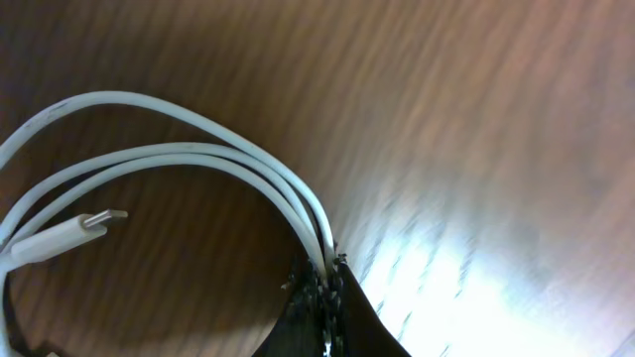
Question: Who's farther from the camera here, pixel (x=82, y=59) or pixel (x=601, y=330)?
Answer: pixel (x=601, y=330)

Question: Which is farther from the spot the photo was taken from, pixel (x=256, y=146) or pixel (x=558, y=227)?
Answer: pixel (x=558, y=227)

Question: Find the distance between pixel (x=212, y=332) and the camera. Use inches. No need to be exact.
Answer: 4 inches

Question: Between pixel (x=132, y=327) and pixel (x=212, y=332), how far is it in inches? No need to be exact.
Answer: 1 inch

